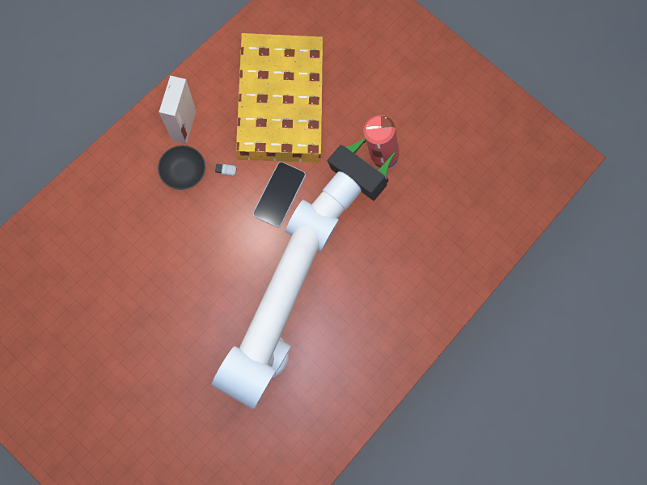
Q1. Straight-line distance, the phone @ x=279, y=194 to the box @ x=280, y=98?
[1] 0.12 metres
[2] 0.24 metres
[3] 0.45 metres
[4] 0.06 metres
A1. [2] 0.24 metres

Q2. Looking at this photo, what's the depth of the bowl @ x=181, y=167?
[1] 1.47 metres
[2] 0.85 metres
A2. [1] 1.47 metres

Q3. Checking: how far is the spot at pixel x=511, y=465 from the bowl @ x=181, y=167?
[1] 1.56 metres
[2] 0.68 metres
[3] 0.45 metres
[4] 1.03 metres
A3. [1] 1.56 metres

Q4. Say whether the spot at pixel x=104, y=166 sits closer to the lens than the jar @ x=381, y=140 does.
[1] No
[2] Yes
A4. [1] No

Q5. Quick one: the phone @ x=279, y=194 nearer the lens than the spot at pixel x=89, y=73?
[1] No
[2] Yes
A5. [2] Yes

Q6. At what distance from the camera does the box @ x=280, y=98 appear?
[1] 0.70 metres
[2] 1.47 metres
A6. [2] 1.47 metres

